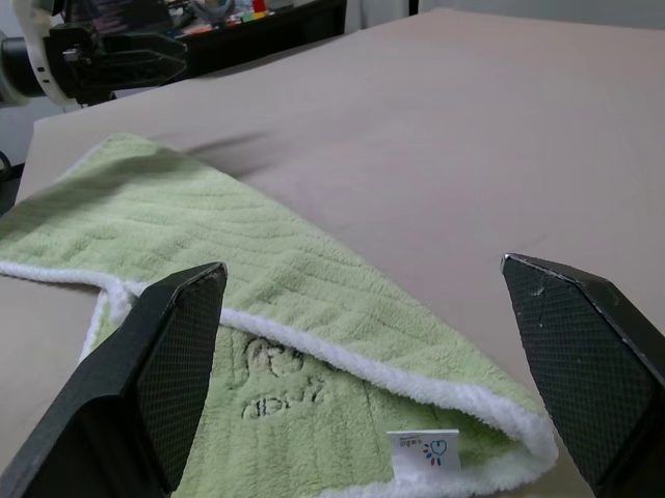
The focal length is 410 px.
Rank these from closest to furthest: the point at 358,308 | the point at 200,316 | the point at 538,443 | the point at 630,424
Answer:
the point at 630,424 < the point at 200,316 < the point at 538,443 < the point at 358,308

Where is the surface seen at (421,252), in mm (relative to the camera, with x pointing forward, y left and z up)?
(246, -56, -3)

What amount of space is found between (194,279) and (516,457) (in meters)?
0.122

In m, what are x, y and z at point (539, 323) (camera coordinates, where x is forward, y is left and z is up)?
(0.086, -0.045, -0.016)

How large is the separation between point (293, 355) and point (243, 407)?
0.105ft

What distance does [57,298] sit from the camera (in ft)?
0.889

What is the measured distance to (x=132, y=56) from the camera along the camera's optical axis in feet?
1.142

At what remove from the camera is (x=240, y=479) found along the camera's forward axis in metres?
0.149

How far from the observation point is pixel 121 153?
413 mm

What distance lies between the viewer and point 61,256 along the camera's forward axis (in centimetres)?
29.2

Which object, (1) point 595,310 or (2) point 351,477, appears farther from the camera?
(2) point 351,477

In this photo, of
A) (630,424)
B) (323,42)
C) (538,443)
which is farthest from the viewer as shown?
(323,42)

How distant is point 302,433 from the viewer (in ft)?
0.528

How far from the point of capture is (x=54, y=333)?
24.5 centimetres

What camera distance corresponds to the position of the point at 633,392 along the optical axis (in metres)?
0.060

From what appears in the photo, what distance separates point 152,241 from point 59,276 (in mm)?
69

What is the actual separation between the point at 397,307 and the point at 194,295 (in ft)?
0.439

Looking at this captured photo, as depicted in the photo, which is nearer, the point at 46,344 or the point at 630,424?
the point at 630,424

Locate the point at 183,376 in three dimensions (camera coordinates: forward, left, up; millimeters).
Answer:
(73, 26, -23)

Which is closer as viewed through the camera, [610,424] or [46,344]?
[610,424]

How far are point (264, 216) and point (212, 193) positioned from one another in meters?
0.064

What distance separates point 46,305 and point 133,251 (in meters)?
0.066

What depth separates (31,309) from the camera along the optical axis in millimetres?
266
